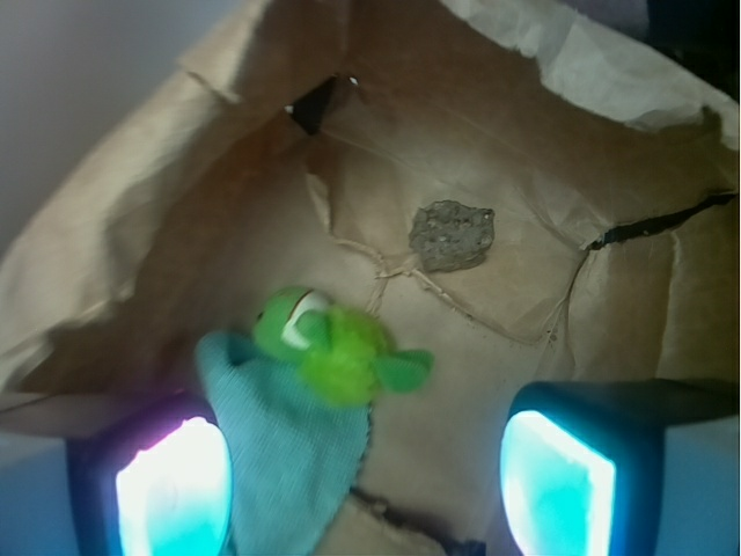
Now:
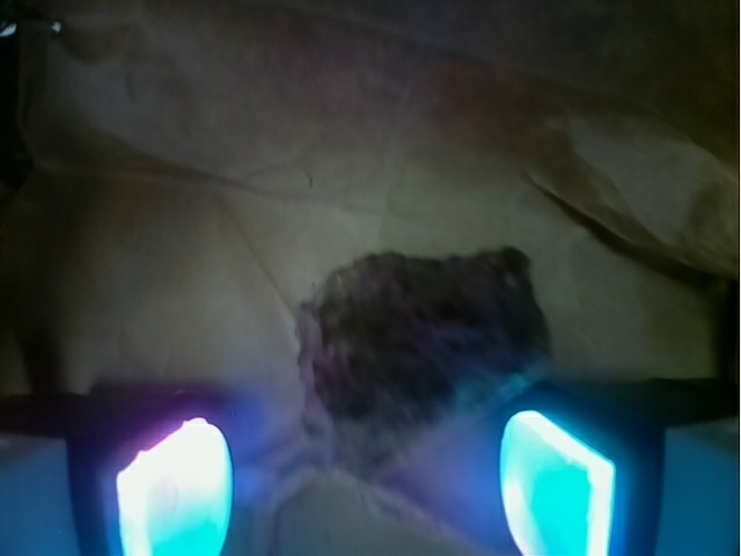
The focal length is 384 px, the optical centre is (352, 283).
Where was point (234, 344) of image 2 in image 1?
[384, 221]
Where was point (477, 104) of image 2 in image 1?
[501, 155]
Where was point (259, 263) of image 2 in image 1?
[401, 193]
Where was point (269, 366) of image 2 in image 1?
[395, 233]
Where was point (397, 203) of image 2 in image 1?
[461, 184]
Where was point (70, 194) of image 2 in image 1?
[331, 145]
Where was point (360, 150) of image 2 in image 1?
[452, 159]
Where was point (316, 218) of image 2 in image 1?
[427, 181]
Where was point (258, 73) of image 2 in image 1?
[423, 122]
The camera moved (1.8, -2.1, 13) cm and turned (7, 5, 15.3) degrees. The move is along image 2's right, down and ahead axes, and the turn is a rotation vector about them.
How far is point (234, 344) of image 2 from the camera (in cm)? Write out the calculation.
In image 1: (384, 221)
Lens distortion: small
Without the rotation = (384, 221) rotated by (-7, -5, -15.3) degrees = (340, 266)
Parallax in x = 340 - 234 = 106 px
Pixels from centre = 340 - 352 = -12 px
Depth = (focal length · move right - pixels from centre · move ahead) / parallax = (384 · 1.8 - (-12) · 13) / 106 = (691.2 - (-156)) / 106 = 847.2 / 106 = 8.0 cm
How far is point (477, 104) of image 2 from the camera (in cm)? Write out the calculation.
In image 1: (501, 155)
Lens distortion: small
Without the rotation = (501, 155) rotated by (-7, -5, -15.3) degrees = (429, 179)
Parallax in y = 179 - 104 = 75 px
Pixels from centre = 179 - 283 = -104 px
Depth = (focal length · move down - pixels from centre · move ahead) / parallax = (384 · (-2.1) - (-104) · 13) / 75 = (-806.4 - (-1352)) / 75 = 545.6 / 75 = 7.3 cm
